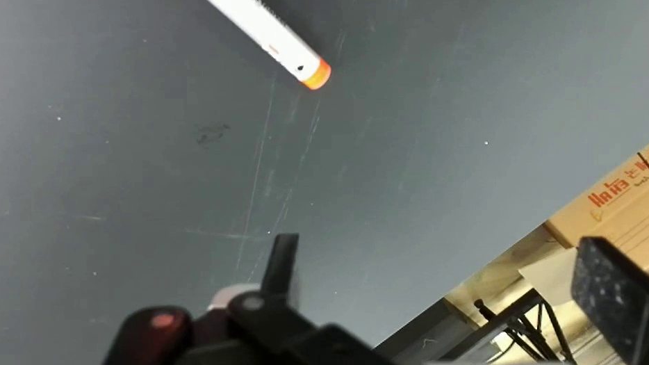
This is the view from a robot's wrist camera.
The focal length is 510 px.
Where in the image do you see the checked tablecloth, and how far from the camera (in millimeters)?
Not in view
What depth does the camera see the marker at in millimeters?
253
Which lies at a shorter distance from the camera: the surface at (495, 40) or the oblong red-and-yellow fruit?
Oblong red-and-yellow fruit not found
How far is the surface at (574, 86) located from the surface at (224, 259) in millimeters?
279
